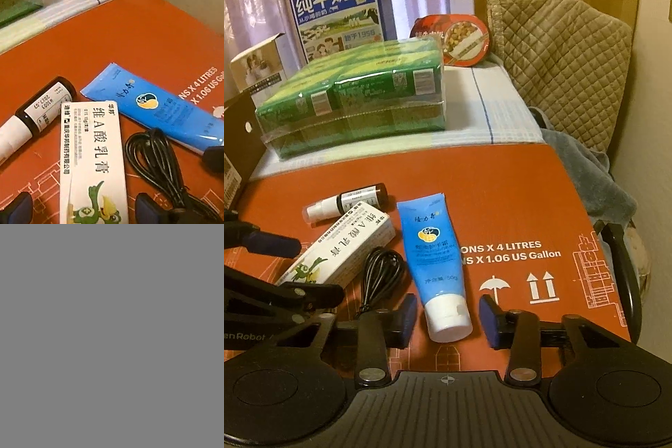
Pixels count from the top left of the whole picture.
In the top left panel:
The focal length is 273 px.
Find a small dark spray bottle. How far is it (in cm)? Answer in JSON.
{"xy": [27, 126], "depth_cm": 18.8}
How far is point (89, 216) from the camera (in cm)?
14.8
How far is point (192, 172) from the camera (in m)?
0.188
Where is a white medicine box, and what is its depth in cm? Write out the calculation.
Pixel: (92, 169)
Edges: (60, 188), (126, 185)
Size in the image = √((126 - 60)² + (188 - 185)²) = 66 px
Real size ≈ 3.9 cm
Depth = focal length · real size / size in the image = 273 · 3.9 / 66 = 16.1 cm
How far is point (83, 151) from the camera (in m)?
0.169
